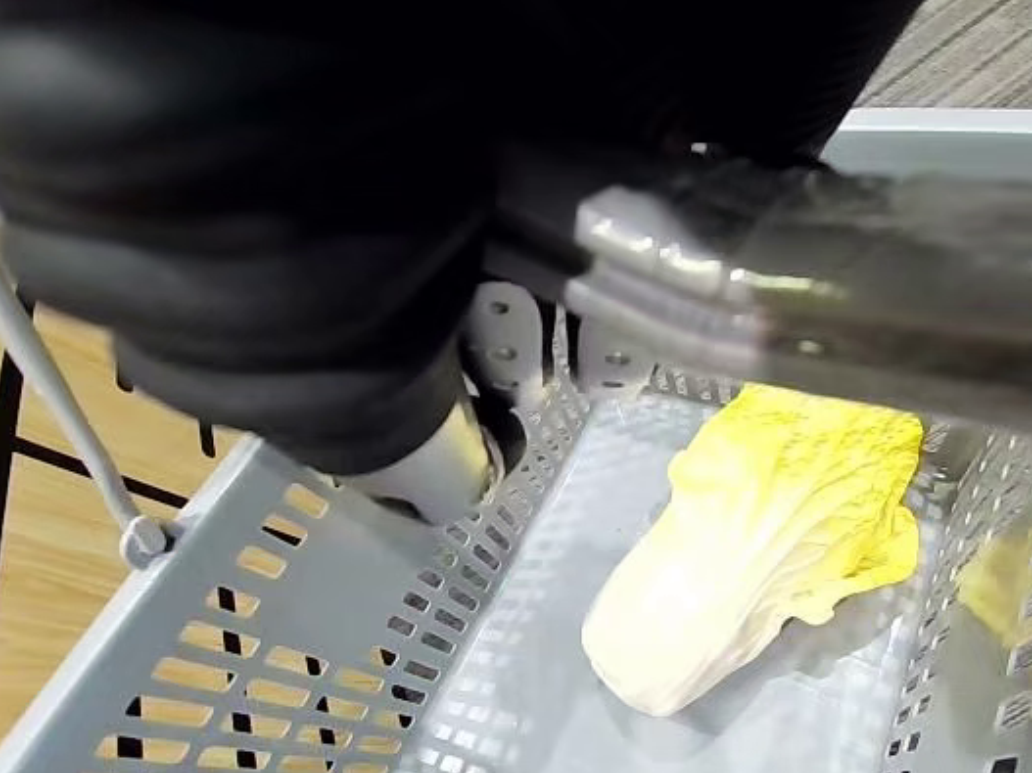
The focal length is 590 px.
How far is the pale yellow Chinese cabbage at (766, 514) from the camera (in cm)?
24.8
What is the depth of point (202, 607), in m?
0.204
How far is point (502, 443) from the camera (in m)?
0.114
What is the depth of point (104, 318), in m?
0.061
